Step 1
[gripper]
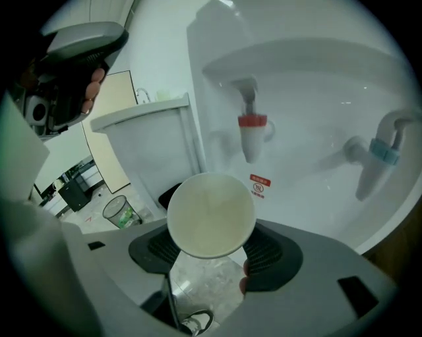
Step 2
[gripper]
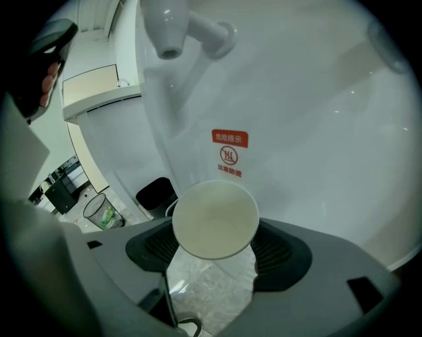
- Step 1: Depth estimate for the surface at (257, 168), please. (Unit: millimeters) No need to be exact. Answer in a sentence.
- The distance from the camera to the surface at (257, 168) comes out to 134 millimeters.
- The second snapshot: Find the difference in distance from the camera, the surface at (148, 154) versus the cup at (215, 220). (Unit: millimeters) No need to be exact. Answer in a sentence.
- Along the viewing axis, the surface at (148, 154) lies beyond the cup at (215, 220) by 437 millimeters.
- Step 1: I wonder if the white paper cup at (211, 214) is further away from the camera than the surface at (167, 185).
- no
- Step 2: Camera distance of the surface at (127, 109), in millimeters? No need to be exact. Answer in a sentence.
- The distance between the lens and the surface at (127, 109) is 356 millimeters.
